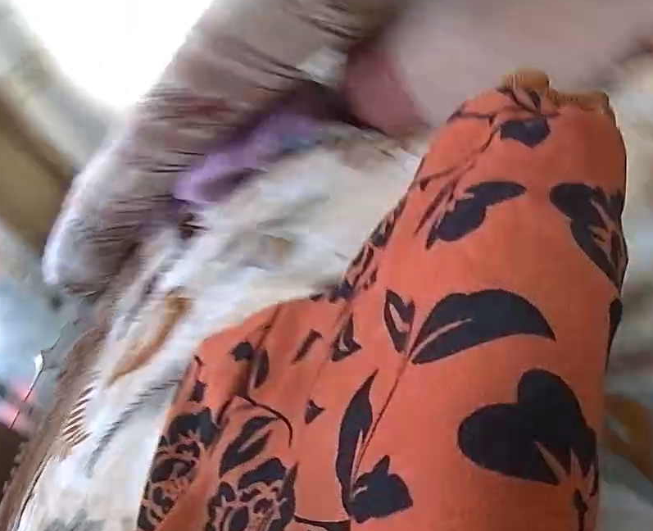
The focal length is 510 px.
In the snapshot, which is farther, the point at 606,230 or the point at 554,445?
the point at 606,230

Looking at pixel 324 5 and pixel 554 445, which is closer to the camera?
pixel 554 445

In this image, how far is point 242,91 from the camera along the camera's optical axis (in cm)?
56.1

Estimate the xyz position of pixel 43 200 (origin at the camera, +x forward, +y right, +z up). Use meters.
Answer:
(1.119, -0.702, 0.204)

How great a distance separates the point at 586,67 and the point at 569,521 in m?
0.459

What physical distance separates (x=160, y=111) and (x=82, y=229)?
242mm

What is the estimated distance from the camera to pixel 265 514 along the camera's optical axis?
0.173 meters

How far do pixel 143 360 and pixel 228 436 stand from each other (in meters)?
0.301

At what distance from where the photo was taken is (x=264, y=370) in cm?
23.3

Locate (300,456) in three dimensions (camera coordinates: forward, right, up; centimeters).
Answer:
(17.8, -1.1, -6.9)

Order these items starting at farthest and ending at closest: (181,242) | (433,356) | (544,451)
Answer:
(181,242) → (433,356) → (544,451)

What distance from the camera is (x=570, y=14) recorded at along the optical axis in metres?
0.408

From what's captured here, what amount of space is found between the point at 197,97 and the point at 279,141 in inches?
4.61

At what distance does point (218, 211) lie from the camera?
0.624 metres

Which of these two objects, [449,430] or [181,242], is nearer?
[449,430]

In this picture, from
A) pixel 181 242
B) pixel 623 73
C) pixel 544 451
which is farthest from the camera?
pixel 181 242

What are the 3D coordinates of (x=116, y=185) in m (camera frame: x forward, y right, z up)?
(0.648, -0.286, 0.121)

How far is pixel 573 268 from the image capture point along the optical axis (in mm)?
104

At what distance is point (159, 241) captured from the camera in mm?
710

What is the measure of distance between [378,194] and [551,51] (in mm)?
229

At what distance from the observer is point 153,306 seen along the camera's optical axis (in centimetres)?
56.6

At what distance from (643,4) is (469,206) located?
16.03 inches

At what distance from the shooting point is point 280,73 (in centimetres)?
53.7
